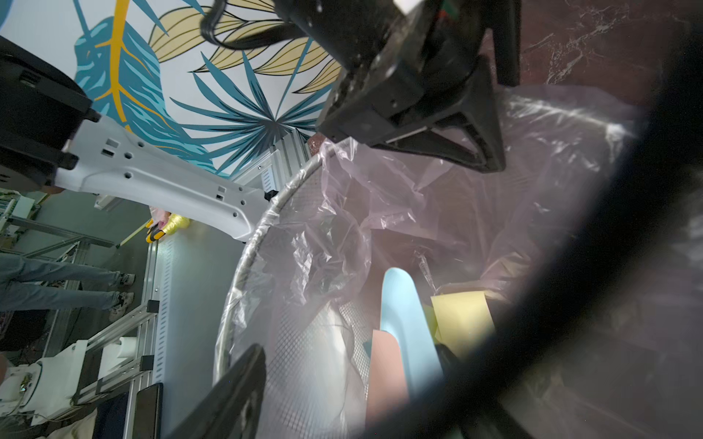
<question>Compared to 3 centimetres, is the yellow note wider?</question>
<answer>Yes</answer>
